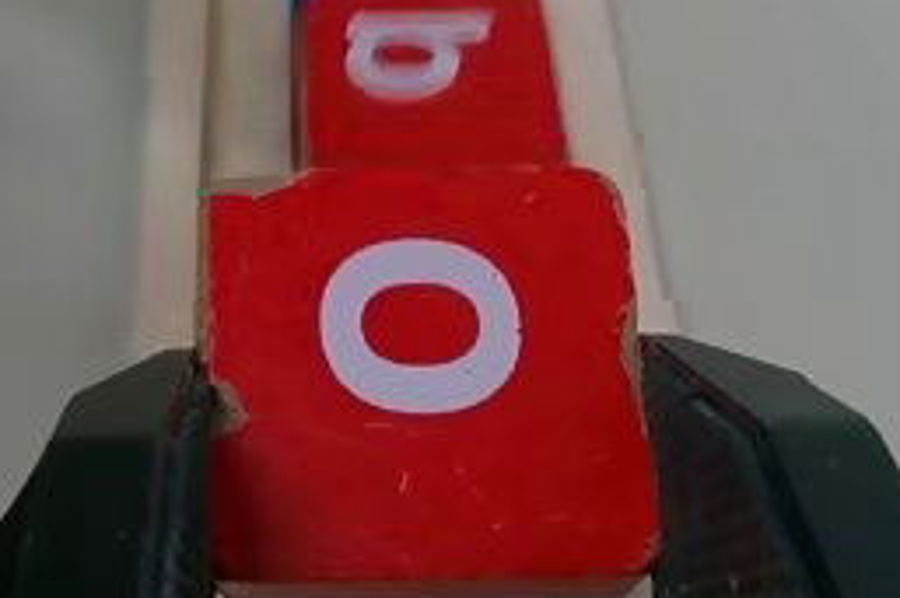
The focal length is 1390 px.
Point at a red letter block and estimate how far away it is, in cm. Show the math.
Location: (421, 330)
Endpoints: (223, 388), (636, 379)
Size in pixels = √((636 - 223)² + (388 - 379)²) = 413 px
Actual size ≈ 2.8 cm
Distance from the camera = focal length × actual size / size in pixels = 1390 × 2.8 / 413 = 9.4 cm
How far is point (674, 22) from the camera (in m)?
0.188
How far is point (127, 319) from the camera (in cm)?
16.2
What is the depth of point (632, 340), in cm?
9.6
